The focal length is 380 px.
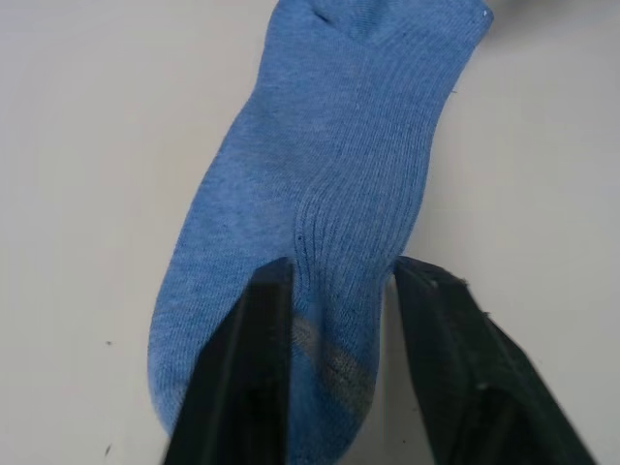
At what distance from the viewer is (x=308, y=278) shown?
0.320 ft

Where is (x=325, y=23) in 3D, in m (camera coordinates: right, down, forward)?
(0.008, -0.084, 0.154)

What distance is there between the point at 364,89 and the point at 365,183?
43 mm

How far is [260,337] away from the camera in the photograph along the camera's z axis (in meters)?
0.067

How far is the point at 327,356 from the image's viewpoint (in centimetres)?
8.8

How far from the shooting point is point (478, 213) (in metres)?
0.116

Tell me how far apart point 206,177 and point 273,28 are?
0.078 m

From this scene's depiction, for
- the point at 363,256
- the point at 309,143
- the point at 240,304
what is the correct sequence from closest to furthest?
the point at 240,304 < the point at 363,256 < the point at 309,143

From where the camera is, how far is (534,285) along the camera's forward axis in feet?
0.353

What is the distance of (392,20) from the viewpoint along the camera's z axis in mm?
149

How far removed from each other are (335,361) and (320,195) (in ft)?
0.151

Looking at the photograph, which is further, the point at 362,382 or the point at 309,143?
the point at 309,143

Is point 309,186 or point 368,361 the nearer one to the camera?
point 368,361

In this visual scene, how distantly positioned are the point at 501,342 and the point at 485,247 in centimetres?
5.2

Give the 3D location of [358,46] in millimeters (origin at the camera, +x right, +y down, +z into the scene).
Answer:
(20, -71, 146)

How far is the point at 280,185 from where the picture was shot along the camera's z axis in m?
0.114

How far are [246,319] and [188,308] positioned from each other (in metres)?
0.038

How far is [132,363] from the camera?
0.357 feet

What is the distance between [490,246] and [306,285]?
5.7cm

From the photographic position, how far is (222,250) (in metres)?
0.109

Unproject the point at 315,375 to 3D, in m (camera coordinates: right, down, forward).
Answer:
(0.002, 0.033, 0.086)

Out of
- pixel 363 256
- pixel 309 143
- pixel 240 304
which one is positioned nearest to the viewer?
pixel 240 304
